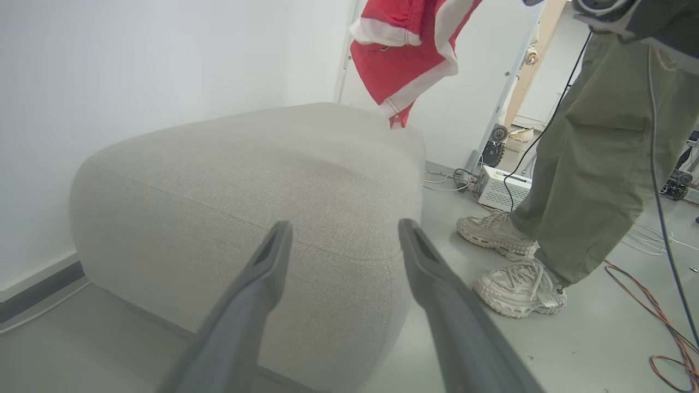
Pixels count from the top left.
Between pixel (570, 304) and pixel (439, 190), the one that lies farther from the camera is pixel (439, 190).
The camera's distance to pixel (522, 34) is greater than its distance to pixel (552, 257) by 53.2 cm.
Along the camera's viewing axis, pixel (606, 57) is 49.1 cm out.
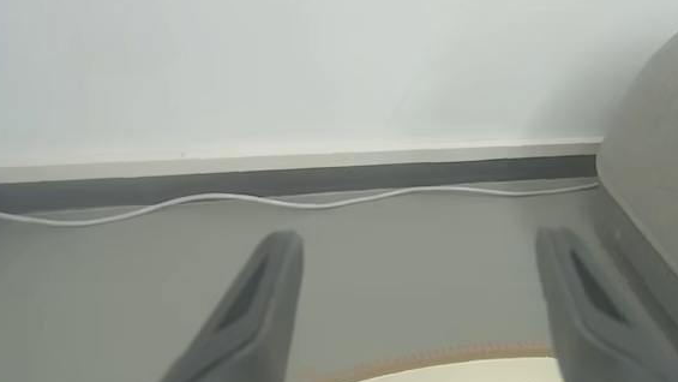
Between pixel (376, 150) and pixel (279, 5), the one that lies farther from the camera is pixel (376, 150).
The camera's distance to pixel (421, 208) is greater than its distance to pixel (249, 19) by 16.1 cm.
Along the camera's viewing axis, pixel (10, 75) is 66.5 cm out.
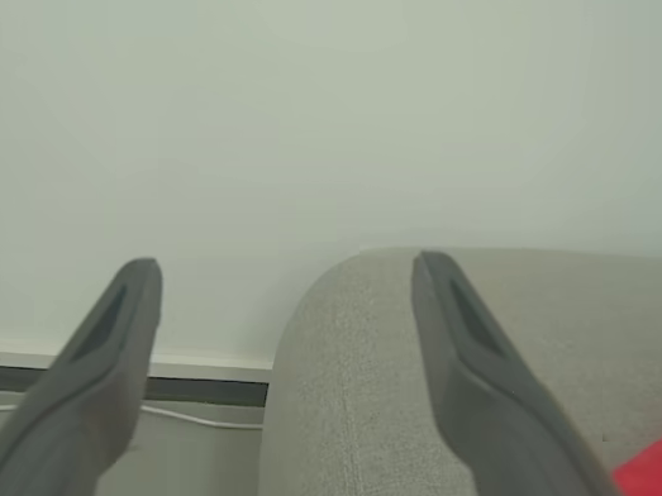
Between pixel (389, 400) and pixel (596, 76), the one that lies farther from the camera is pixel (596, 76).
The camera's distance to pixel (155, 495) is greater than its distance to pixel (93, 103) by 11.2 cm.
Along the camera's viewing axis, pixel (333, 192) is 65.7 cm out.
